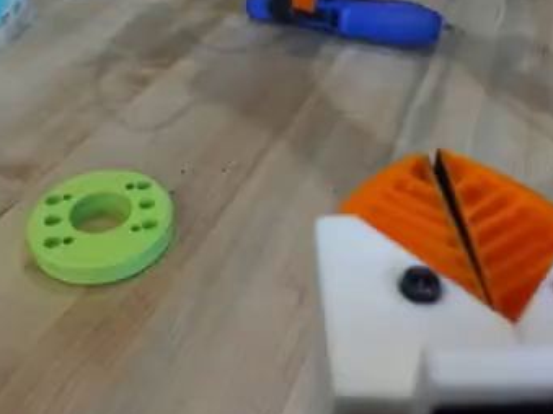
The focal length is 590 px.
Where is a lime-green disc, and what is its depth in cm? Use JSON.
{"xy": [100, 217], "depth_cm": 40.1}
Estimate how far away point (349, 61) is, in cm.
59.7
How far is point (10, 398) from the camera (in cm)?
30.1
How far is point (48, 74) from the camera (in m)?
0.556
